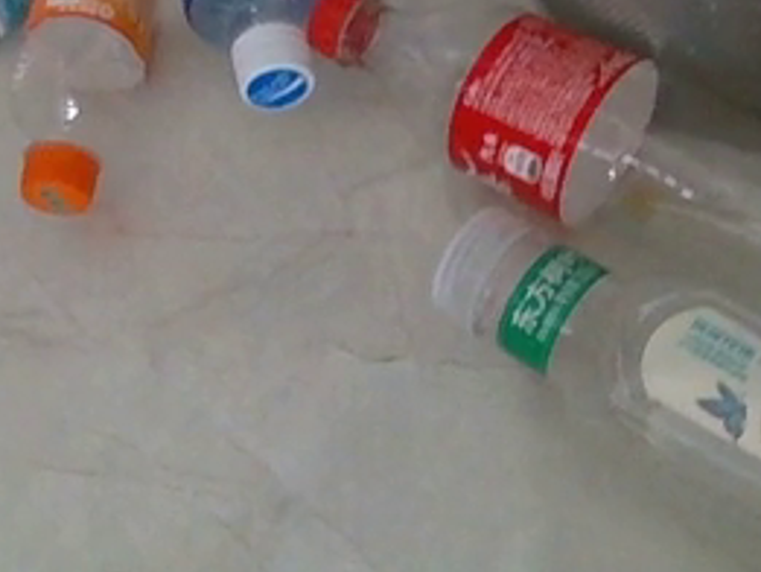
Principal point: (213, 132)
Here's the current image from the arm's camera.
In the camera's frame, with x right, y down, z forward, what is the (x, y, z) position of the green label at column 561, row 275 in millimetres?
(107, 44, 354)
